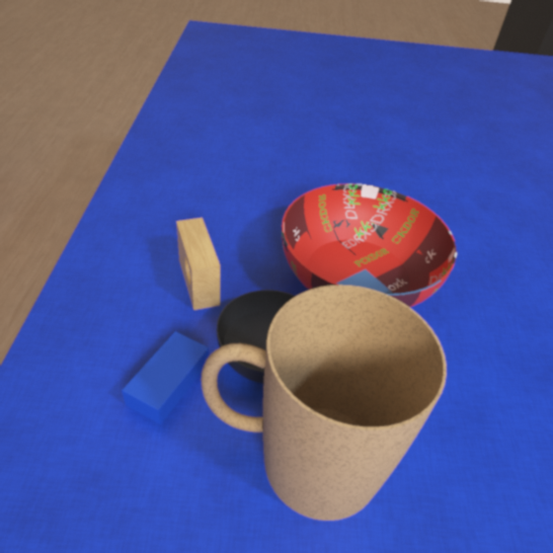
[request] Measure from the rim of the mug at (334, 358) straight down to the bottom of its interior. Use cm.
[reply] 13
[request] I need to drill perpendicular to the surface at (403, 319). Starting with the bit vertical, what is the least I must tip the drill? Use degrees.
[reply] 90
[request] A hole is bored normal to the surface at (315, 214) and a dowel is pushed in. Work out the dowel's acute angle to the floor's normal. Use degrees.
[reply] 61
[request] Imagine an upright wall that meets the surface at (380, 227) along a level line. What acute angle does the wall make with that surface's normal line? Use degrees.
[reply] 48
